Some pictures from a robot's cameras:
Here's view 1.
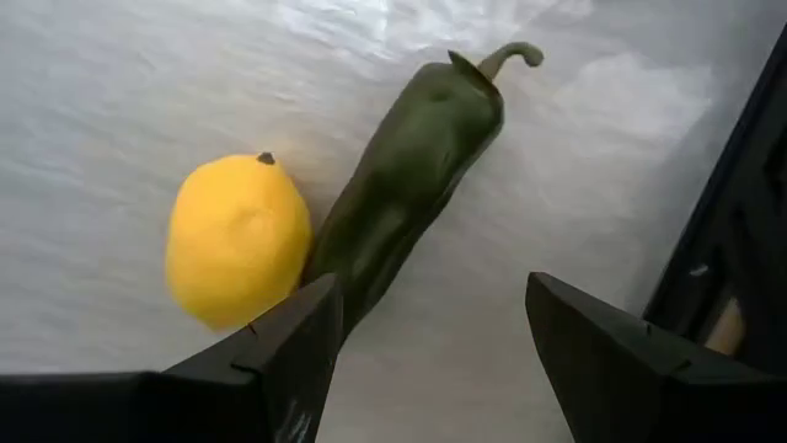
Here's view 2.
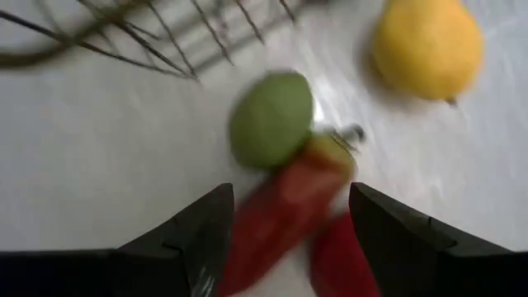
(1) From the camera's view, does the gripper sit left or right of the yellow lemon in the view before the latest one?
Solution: right
